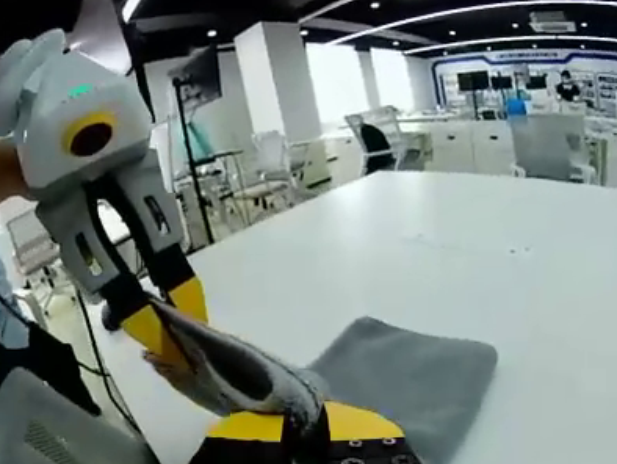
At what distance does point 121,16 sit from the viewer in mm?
558

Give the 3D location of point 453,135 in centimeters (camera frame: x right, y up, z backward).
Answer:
(128.5, 87.3, -266.9)

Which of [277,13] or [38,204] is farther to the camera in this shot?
[277,13]

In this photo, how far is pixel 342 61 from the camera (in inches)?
224.49

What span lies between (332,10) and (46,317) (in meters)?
5.63

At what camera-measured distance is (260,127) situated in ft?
15.49

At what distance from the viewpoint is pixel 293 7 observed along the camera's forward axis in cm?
402.5

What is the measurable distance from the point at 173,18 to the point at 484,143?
3.97 m

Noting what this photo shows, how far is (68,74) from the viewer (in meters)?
0.12

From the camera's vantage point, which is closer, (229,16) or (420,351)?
(420,351)

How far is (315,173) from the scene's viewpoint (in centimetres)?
445.2

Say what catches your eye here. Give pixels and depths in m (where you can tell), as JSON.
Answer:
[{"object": "long white table", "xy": [594, 300]}, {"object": "counter", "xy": [562, 300], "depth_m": 0.361}]

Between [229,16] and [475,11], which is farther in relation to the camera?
[475,11]

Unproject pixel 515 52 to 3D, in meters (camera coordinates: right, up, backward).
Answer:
(4.225, 3.746, -5.051)

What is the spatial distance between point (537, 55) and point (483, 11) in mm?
1639

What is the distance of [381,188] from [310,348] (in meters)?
0.78

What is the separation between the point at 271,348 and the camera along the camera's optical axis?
1.367 ft

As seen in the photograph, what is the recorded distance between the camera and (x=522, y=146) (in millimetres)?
1986
